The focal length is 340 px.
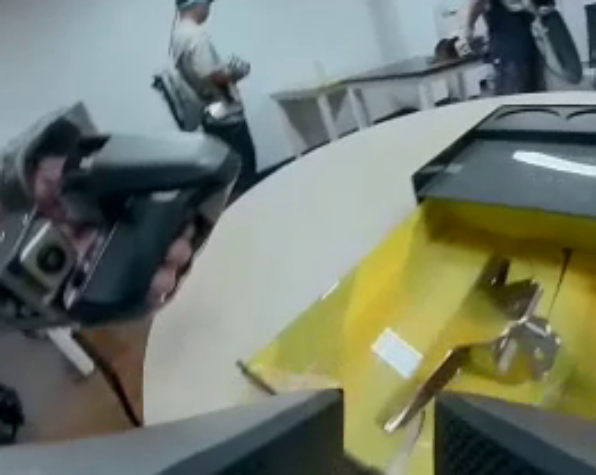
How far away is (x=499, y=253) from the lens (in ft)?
0.843

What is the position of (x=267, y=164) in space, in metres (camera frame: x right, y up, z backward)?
(-0.302, 0.682, -3.267)

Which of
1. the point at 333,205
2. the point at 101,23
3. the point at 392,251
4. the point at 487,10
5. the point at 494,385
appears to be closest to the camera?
the point at 494,385

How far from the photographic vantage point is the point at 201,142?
7.44 inches

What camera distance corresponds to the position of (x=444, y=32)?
3278 mm

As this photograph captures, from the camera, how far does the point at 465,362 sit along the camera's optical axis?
0.201m

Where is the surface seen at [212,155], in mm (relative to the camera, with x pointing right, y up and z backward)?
(-46, 43, -184)

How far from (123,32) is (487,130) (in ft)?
9.737

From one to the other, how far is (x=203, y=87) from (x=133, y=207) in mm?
1884

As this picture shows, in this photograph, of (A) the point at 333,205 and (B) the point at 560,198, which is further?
(A) the point at 333,205

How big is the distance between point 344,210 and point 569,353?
1.109 ft

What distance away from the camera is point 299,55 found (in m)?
3.001

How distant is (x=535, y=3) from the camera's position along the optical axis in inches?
47.42

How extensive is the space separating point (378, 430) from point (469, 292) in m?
0.126

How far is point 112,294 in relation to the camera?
18.7cm

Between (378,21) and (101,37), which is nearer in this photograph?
(101,37)

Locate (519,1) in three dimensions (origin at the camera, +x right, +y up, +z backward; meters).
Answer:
(1.011, 1.169, -1.206)

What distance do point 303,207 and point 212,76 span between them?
1.616m

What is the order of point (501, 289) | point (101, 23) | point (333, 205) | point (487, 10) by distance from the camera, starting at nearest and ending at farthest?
point (501, 289) < point (333, 205) < point (487, 10) < point (101, 23)

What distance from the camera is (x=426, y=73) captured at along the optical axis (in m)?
1.530

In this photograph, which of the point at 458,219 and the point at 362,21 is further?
the point at 362,21

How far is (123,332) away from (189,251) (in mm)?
2052

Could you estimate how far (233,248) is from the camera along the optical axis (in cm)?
48.7
